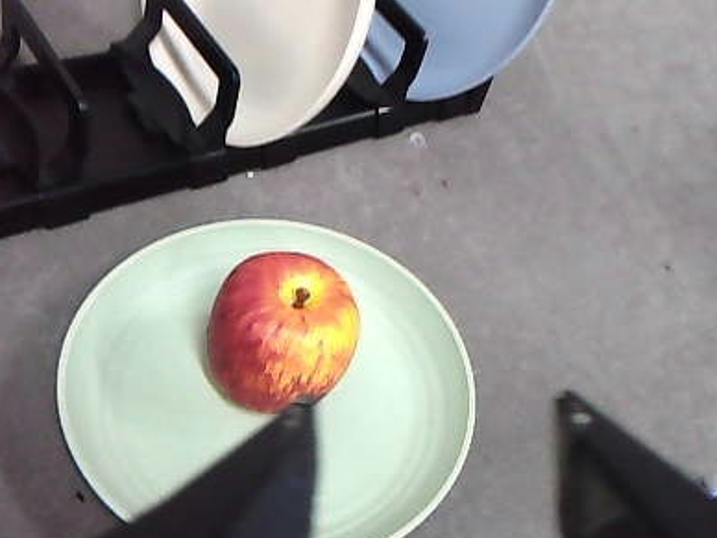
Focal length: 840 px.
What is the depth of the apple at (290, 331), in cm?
39.2
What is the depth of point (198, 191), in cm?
50.6
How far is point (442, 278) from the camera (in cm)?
51.2
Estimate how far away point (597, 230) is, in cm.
57.9
